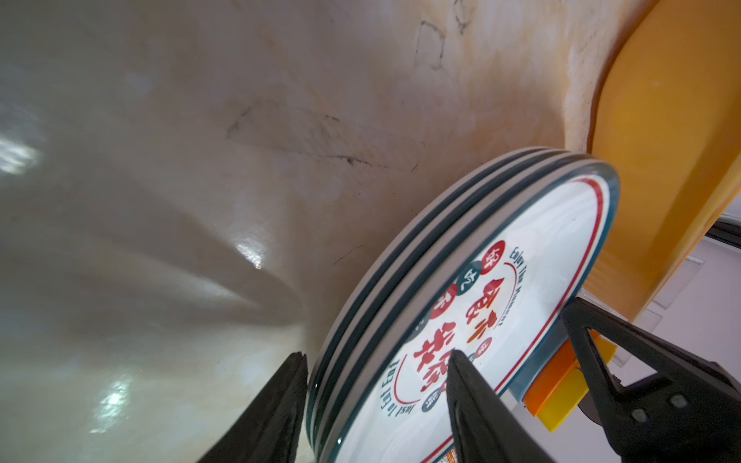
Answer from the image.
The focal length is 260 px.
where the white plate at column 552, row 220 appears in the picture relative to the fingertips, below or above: Above.
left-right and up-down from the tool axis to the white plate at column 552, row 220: Right by 0.084 m, up by 0.034 m.
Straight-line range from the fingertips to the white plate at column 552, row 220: 0.101 m.
